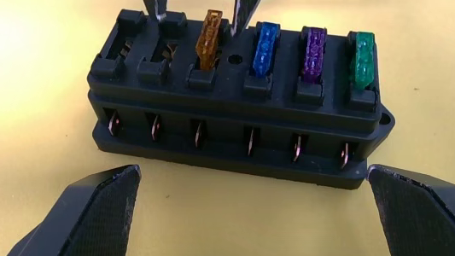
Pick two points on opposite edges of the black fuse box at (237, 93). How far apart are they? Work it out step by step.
Physical span ≈ 10.2 cm
Edge pixels: (90, 71), (392, 117)
Span in the image = √((392 − 90)² + (117 − 71)²) = 305 px
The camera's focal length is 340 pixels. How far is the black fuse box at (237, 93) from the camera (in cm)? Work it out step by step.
Depth = focal length × physical span / span in the image = 340 × 10.2 / 305 = 11.4 cm
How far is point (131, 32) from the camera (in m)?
0.117
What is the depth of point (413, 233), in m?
0.077
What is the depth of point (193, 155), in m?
0.116
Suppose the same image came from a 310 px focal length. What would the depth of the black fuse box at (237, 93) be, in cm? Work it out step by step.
Depth = focal length × physical span / span in the image = 310 × 10.2 / 305 = 10.4 cm
